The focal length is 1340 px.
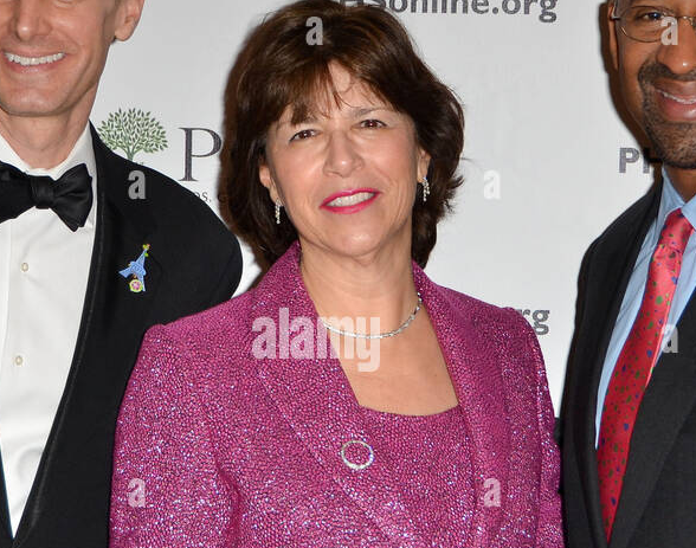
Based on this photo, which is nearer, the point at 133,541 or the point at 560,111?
the point at 133,541

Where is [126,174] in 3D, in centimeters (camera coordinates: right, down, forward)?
(-47, -21, 283)

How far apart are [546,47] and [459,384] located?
4.14 feet

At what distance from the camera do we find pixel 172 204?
2.88 meters

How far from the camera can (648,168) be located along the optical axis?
11.1 feet

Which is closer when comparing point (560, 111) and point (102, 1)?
point (102, 1)

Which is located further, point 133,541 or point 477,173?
point 477,173

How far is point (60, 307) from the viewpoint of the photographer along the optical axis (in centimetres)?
254

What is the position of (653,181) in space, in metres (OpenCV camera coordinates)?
(0.75, -0.22, 3.35)

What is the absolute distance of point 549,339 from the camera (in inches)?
133

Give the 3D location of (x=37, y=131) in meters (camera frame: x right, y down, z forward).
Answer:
(-0.60, -0.27, 2.59)

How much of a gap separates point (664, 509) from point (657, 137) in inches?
27.3

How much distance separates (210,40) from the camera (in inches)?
131

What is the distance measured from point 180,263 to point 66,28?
0.51 metres

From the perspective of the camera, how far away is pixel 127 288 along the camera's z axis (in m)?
2.61

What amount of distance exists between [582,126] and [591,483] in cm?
125

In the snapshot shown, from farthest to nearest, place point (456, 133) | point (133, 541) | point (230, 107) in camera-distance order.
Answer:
point (230, 107) → point (456, 133) → point (133, 541)

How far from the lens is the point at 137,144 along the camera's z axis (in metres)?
3.34

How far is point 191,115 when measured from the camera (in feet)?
11.0

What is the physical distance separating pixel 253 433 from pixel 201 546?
207mm

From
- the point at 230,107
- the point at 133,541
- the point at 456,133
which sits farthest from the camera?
the point at 230,107

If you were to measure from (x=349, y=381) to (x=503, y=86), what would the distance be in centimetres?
124

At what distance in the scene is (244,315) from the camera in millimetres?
2384
